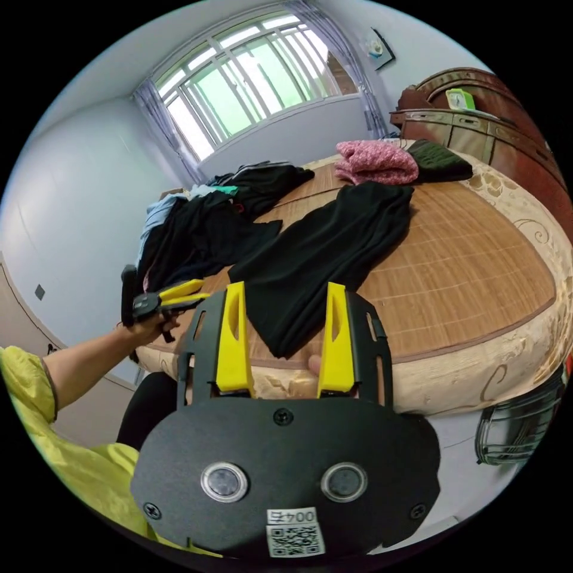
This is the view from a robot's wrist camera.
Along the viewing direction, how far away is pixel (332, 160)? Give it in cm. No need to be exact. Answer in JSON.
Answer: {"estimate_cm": 106}
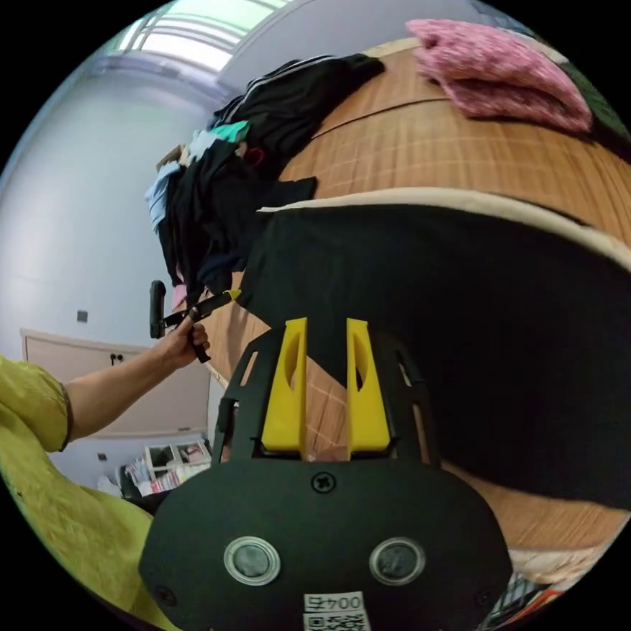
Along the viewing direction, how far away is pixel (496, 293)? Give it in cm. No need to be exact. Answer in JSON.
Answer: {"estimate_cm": 15}
